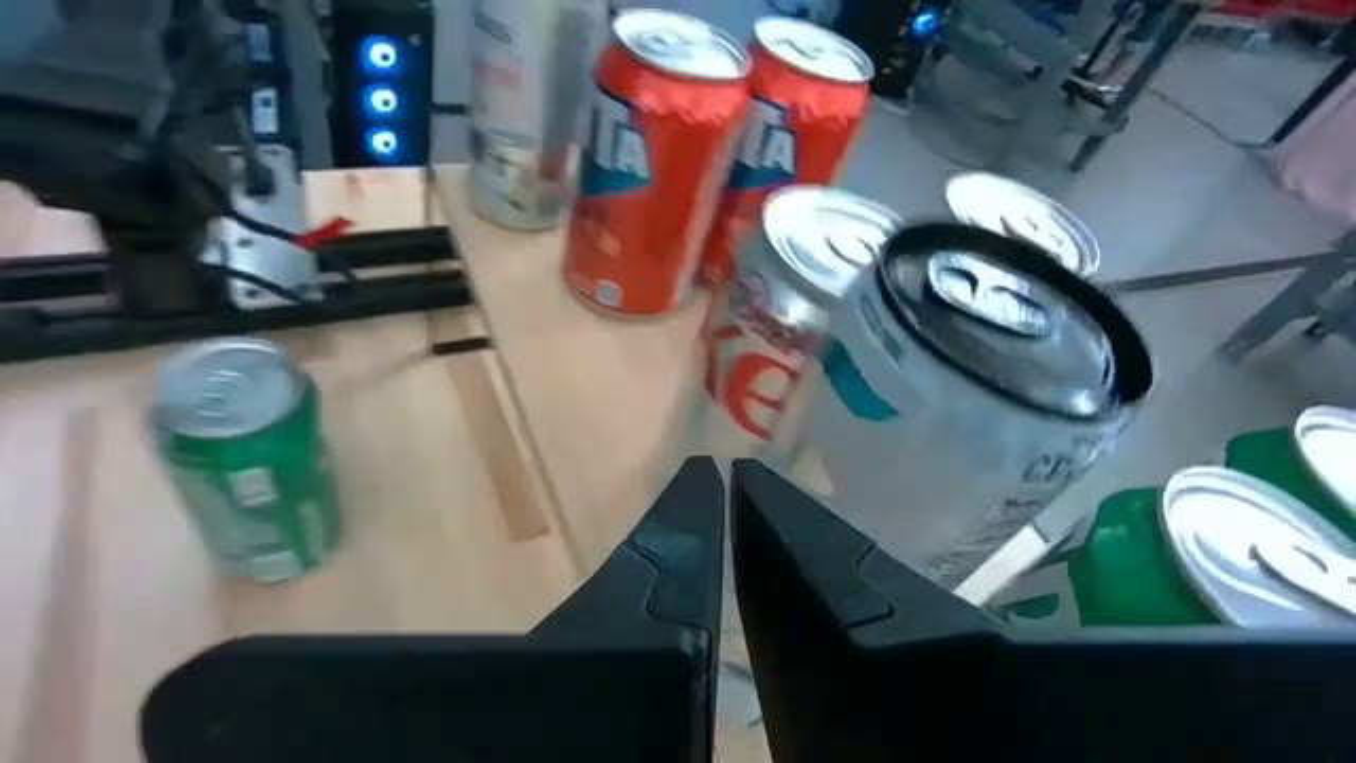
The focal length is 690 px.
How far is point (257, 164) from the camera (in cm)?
52.9
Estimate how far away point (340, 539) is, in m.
0.37
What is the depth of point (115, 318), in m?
0.42
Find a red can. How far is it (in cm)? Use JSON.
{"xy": [670, 92], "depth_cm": 25.5}
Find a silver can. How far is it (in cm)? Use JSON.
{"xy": [977, 384], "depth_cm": 11.3}
